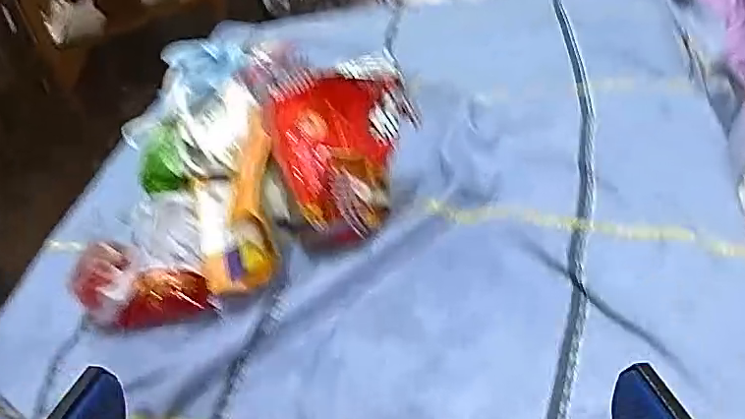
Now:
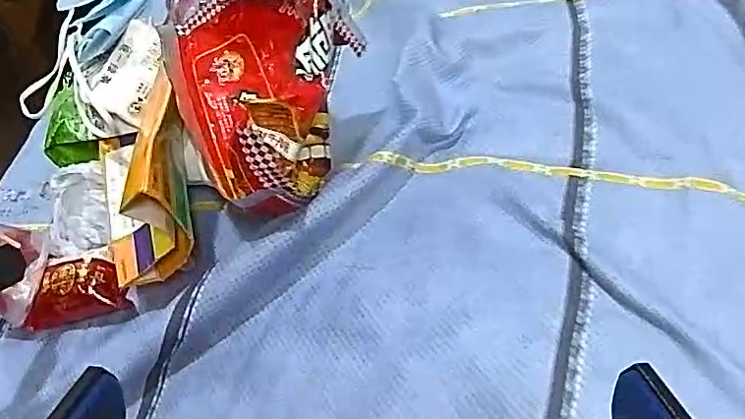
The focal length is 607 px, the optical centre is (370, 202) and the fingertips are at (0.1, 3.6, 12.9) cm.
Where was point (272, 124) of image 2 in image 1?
[351, 173]
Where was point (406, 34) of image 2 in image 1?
[451, 112]
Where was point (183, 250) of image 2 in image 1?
[269, 267]
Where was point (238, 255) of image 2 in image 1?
[315, 273]
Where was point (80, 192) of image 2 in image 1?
[173, 216]
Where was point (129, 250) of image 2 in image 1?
[220, 264]
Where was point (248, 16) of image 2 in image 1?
[332, 87]
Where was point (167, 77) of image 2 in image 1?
[262, 128]
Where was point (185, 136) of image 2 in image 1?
[273, 177]
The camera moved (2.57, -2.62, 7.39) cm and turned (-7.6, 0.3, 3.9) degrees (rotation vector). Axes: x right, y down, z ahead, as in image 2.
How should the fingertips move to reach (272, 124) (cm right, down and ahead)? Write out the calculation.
Same point in image 1: (351, 173)
Lens distortion: small
Corrected for the turn = (351, 173) rotated by (7.6, -0.3, -3.9) degrees = (343, 93)
Parallax in x = 343 − 272 = 71 px
Pixels from centre = 343 − 370 = -27 px
Depth = (focal length × move right − pixels from centre × move ahead) ÷ parallax = (607 × 2.57 − (-27) × 7.39) ÷ 71 = (1559.99 − (-199.53)) ÷ 71 = 1759.52 ÷ 71 = 24.8 cm
Right of the camera = (x − centre x) × depth ÷ focal length = (272 − 370) × 24.8 ÷ 607 = -4.0 cm
Down from the camera = (y − centre y) × depth ÷ focal length = (124 − 202) × 24.8 ÷ 607 = -3.2 cm
Offset = (right, down, depth) − fingertips = (-4.0, -3.2, 24.8) − (0.1, 3.6, 12.9) = (-4.1, -6.8, 11.9) cm
Is that point where the fingertips would close? no
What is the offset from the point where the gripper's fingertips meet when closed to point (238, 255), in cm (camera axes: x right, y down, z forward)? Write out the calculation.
Same point in image 1: (315, 273)
Lens distortion: small
Corrected for the turn = (315, 273) rotated by (7.6, -0.3, -3.9) degrees = (314, 196)
Parallax in x = 314 − 238 = 76 px
Pixels from centre = 314 − 370 = -56 px
Depth = (focal length × move right − pixels from centre × move ahead) ÷ parallax = (607 × 2.57 − (-56) × 7.39) ÷ 76 = (1559.99 − (-413.84)) ÷ 76 = 1973.83 ÷ 76 = 26.0 cm
Right of the camera ≈ -5.8 cm
Down from the camera ≈ 2.3 cm
Offset = (right, down, depth) − fingertips = (-5.8, 2.3, 26.0) − (0.1, 3.6, 12.9) = (-5.9, -1.3, 13.1) cm
Is that point where the fingertips would close? no
